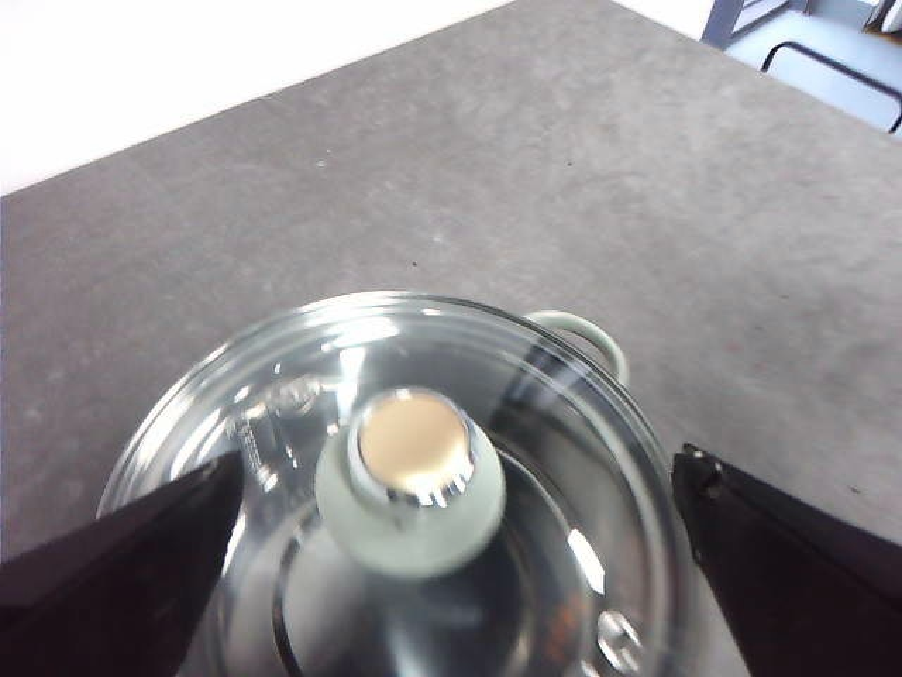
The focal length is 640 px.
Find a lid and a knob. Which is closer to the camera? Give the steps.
Lid: at (564, 422), depth: about 33.6 cm
Knob: at (408, 478), depth: about 22.2 cm
Depths: 22.2 < 33.6
Closer: knob
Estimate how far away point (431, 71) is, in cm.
77.5
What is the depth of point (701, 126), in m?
0.747
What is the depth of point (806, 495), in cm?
44.7
